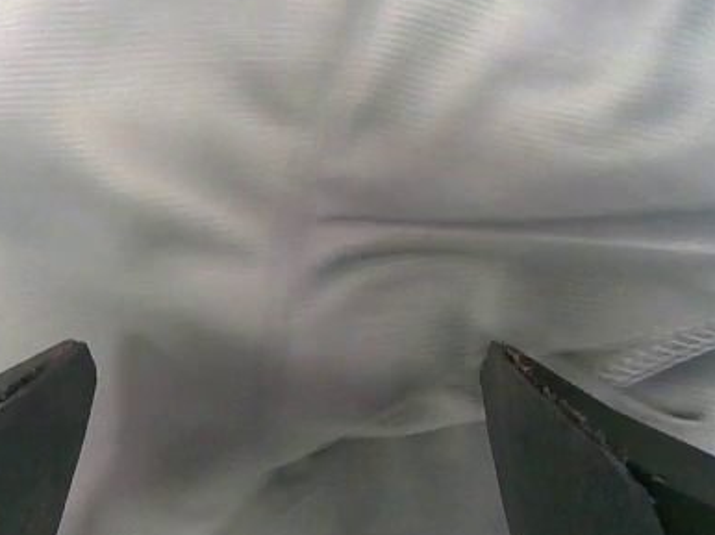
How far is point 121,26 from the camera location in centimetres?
15.8

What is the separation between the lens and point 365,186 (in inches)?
6.34

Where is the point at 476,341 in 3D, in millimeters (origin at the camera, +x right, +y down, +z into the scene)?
(27, 17, 165)

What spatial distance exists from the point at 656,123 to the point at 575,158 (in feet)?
0.060

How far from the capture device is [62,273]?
166mm

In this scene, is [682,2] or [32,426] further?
[682,2]

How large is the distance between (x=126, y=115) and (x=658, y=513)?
0.436 feet

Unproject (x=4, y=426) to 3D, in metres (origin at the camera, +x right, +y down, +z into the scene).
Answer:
(-0.053, 0.024, 0.104)

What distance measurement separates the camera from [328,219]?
0.162m

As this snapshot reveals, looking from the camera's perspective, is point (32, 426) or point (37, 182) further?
point (37, 182)

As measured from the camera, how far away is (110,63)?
15.9 centimetres

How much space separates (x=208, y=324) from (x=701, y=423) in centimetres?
11.4

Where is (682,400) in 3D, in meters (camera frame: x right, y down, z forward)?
(0.072, 0.030, 0.165)

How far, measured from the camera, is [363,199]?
16.1 centimetres

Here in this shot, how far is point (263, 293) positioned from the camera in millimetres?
165

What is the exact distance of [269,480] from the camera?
17.2 centimetres

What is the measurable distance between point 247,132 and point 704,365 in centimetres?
11.4

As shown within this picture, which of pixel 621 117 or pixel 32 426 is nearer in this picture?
pixel 32 426

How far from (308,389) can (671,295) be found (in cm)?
8.3

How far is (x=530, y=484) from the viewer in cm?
11.9

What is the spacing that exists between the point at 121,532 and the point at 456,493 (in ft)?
0.271
